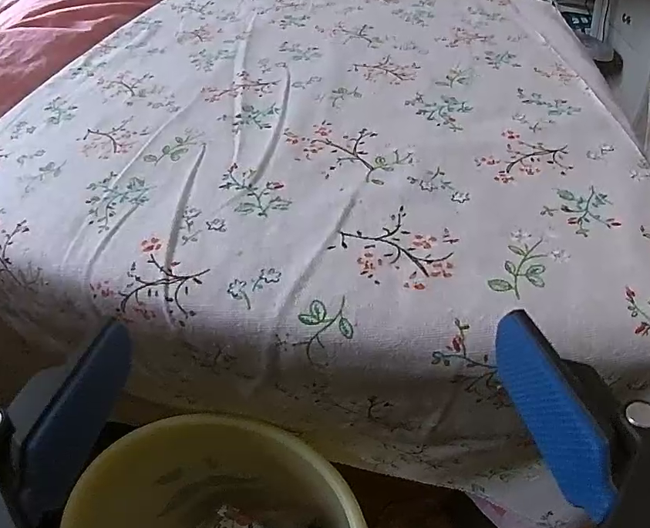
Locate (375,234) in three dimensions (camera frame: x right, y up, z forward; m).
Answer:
(0.023, 0.013, 0.220)

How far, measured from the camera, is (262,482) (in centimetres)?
41.2

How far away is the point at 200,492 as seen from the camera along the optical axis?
41.5 centimetres

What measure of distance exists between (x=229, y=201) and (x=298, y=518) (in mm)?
366

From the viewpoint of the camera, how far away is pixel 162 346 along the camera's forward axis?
0.218 metres

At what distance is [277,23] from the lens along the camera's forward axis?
43.7cm

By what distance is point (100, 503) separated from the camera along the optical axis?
0.307 metres

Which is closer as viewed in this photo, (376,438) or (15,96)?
(376,438)

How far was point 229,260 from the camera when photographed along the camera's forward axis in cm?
21.2

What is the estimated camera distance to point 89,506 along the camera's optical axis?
29.6 centimetres

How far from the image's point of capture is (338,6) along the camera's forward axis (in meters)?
0.464

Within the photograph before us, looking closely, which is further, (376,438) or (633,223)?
(376,438)

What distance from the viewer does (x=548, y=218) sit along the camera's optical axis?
218mm

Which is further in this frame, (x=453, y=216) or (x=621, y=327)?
(x=453, y=216)

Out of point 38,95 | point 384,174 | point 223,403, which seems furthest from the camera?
point 38,95

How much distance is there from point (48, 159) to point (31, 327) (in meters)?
0.116

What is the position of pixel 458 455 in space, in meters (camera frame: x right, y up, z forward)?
(0.076, -0.113, 0.252)

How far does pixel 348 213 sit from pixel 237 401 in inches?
5.65

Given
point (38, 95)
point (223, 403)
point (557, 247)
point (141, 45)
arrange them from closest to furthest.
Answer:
point (557, 247)
point (223, 403)
point (38, 95)
point (141, 45)

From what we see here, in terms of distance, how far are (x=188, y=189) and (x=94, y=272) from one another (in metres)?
0.073

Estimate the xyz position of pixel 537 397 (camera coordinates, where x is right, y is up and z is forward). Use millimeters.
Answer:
(45, -30, 92)

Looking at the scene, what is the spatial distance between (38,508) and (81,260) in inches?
6.85

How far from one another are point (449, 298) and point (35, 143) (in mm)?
305
